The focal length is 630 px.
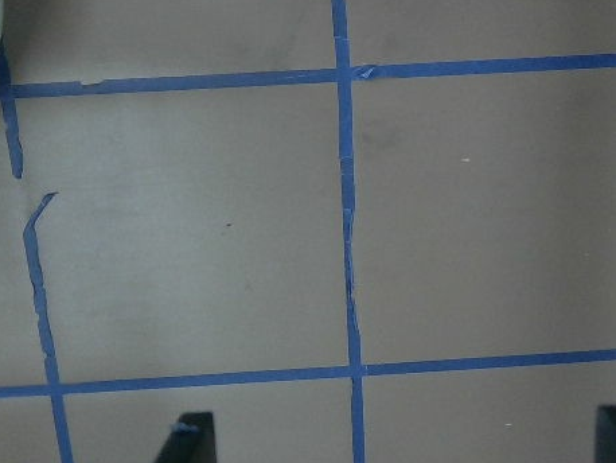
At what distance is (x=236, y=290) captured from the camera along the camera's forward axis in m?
0.504

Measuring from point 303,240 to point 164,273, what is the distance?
0.112 meters

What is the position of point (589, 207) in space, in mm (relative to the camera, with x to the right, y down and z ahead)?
(220, -18, 473)

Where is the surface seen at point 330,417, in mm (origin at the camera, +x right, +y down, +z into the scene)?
(19, 156, 533)

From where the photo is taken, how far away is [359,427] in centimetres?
53.5

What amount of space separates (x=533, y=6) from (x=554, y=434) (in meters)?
0.353

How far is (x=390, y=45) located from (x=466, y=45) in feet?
0.181

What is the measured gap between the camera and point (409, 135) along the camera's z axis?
46.2cm

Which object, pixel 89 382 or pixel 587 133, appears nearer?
pixel 587 133

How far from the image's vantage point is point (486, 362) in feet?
1.686

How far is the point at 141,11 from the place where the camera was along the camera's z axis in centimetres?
44.5

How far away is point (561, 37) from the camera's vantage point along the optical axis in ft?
1.435

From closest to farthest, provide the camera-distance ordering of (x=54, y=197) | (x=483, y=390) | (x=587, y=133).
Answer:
(x=587, y=133) < (x=54, y=197) < (x=483, y=390)

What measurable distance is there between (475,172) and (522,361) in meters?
0.166

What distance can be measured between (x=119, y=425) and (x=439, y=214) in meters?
0.317

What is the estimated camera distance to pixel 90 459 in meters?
0.552

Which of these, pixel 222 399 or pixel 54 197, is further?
pixel 222 399

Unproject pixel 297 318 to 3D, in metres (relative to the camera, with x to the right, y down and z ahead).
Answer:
(-0.008, 0.069, 0.508)

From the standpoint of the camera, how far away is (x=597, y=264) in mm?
486

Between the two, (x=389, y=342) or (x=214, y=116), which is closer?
(x=214, y=116)

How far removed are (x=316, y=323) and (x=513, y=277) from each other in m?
0.161

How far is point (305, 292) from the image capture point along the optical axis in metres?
0.502

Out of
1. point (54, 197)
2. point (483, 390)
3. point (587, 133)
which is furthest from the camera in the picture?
point (483, 390)
